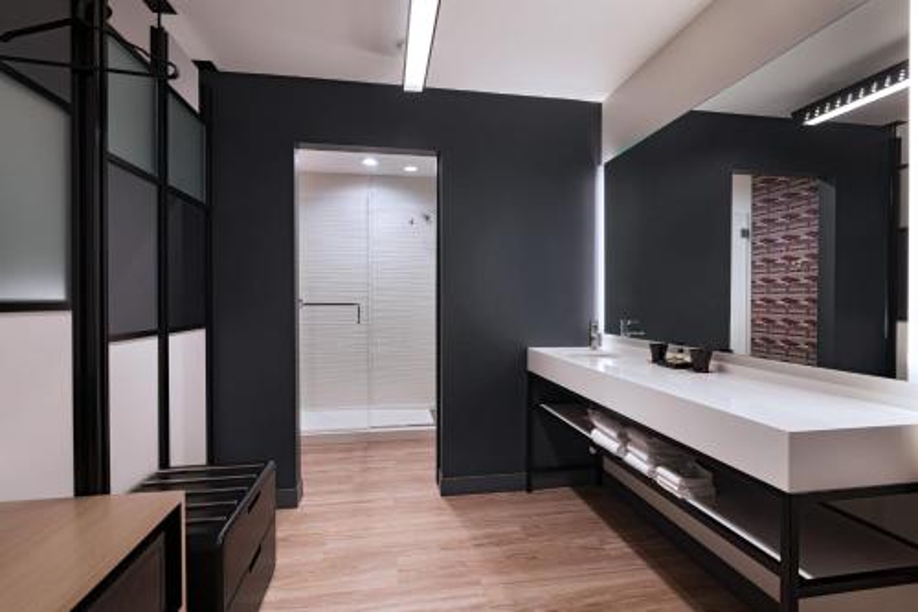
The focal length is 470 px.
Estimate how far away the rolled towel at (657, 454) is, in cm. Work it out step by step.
Edges: (627, 452), (688, 456)
True size ~ 25.8 cm
Apparent size = sqrt((688 - 627)**2 + (456 - 452)**2) = 61 px
Distance = focal length * true size / apparent size = 470 * 25.8 / 61 = 198.8 cm
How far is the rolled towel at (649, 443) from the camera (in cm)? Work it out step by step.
Edges: (626, 437), (677, 449)
True size ~ 22.6 cm
Apparent size = sqrt((677 - 626)**2 + (449 - 437)**2) = 52 px
Distance = focal length * true size / apparent size = 470 * 22.6 / 52 = 204.3 cm
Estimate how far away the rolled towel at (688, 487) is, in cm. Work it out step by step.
Edges: (656, 482), (714, 488)
True size ~ 21.6 cm
Apparent size = sqrt((714 - 656)**2 + (488 - 482)**2) = 58 px
Distance = focal length * true size / apparent size = 470 * 21.6 / 58 = 175.0 cm
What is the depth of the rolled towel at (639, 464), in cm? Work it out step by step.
Edges: (626, 453), (654, 472)
True size ~ 14.6 cm
Apparent size = sqrt((654 - 626)**2 + (472 - 453)**2) = 34 px
Distance = focal length * true size / apparent size = 470 * 14.6 / 34 = 201.8 cm
